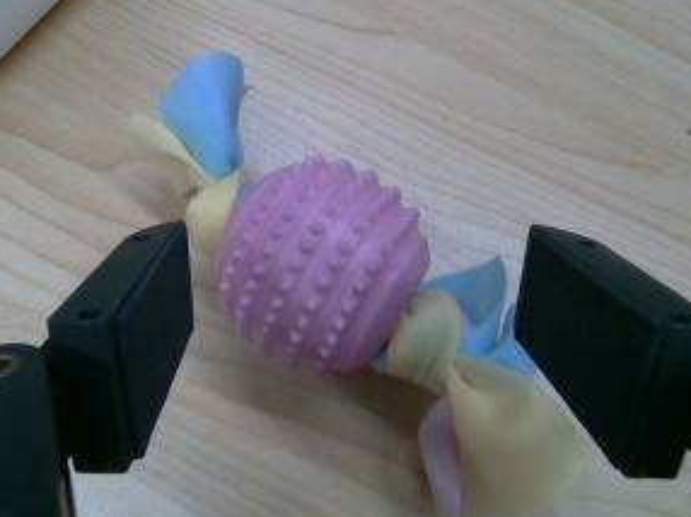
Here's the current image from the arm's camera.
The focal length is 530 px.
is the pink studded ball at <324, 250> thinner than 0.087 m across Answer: Yes
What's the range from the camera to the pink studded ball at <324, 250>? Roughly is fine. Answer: 0.12 m
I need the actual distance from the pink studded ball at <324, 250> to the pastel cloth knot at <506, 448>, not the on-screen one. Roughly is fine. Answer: 0.06 m
